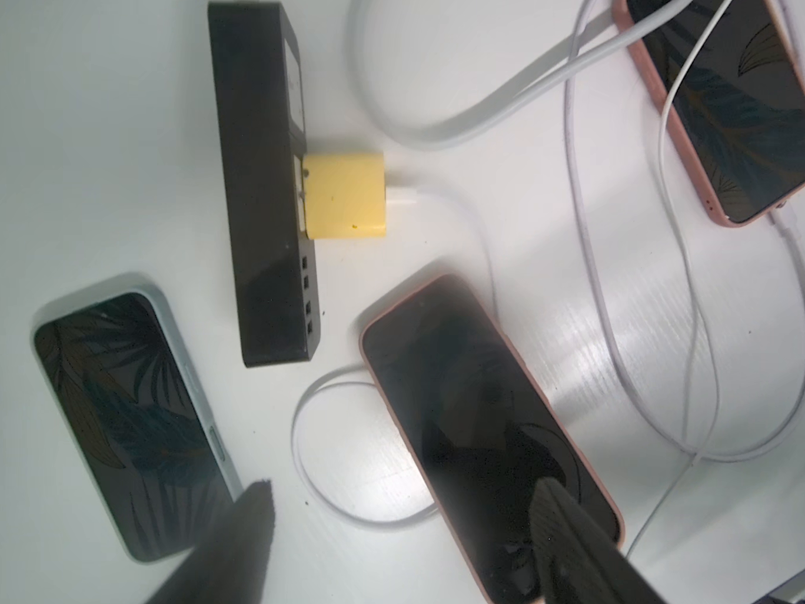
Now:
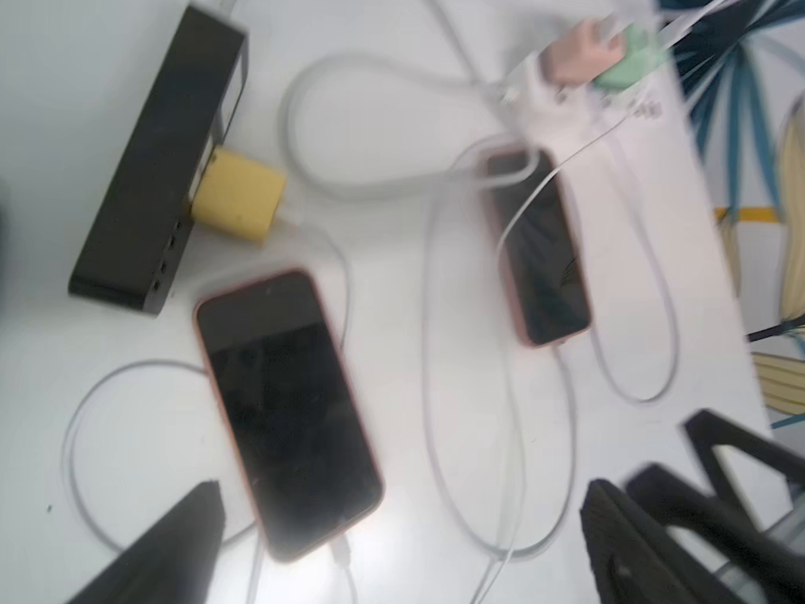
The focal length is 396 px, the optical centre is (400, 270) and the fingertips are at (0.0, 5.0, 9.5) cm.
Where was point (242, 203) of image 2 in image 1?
[352, 213]
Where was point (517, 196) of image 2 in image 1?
[684, 32]
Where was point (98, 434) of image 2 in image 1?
[313, 446]
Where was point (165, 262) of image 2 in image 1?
[307, 303]
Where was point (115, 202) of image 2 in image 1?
[244, 273]
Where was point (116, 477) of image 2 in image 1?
[339, 473]
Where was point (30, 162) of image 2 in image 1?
[160, 242]
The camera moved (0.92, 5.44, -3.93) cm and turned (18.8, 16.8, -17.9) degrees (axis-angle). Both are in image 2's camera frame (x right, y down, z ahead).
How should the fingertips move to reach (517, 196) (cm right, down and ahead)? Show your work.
Match in image 1: (684, 32)
Lens distortion: small
With the camera's turn undone = (684, 32) rotated by (-18.8, -16.8, 17.9) degrees = (546, 262)
Disparity in y = 262 - 196 = 66 px
Pixels from centre = 262 - 270 = -8 px
Depth = (focal length · move down - pixels from centre · move ahead) / disparity = (396 · 5.44 - (-8) · (-3.93)) / 66 = (2154.24 - 31.44) / 66 = 2122.8 / 66 = 32.2 cm
Right of the camera ≈ 9.5 cm
Down from the camera ≈ -5.6 cm
Offset = (right, down, depth) - fingertips = (9.5, -5.6, 32.2) - (0.0, 5.0, 9.5) = (9.5, -10.6, 22.7) cm
Between the fingers? no
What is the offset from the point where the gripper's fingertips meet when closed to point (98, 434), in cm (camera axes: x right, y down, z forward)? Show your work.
Match in image 1: (313, 446)
Lens distortion: small
With the camera's turn undone = (313, 446) rotated by (-18.8, -16.8, 17.9) degrees = (36, 607)
Disparity in y = 607 - 434 = 173 px
Pixels from centre = 607 - 270 = 337 px
Depth = (focal length · move down - pixels from centre · move ahead) / disparity = (396 · 5.44 - 337 · (-3.93)) / 173 = (2154.24 - (-1324.41)) / 173 = 3478.65 / 173 = 20.1 cm
Right of the camera ≈ -15.4 cm
Down from the camera ≈ 7.8 cm
Offset = (right, down, depth) - fingertips = (-15.4, 7.8, 20.1) - (0.0, 5.0, 9.5) = (-15.4, 2.8, 10.6) cm
Between the fingers? no
